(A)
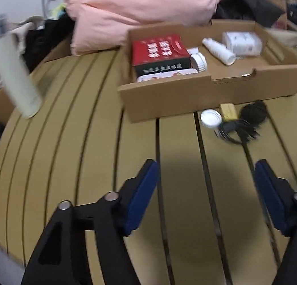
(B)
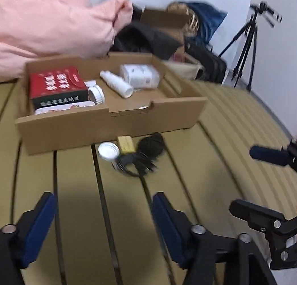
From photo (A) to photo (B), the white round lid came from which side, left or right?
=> right
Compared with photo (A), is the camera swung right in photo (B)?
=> yes
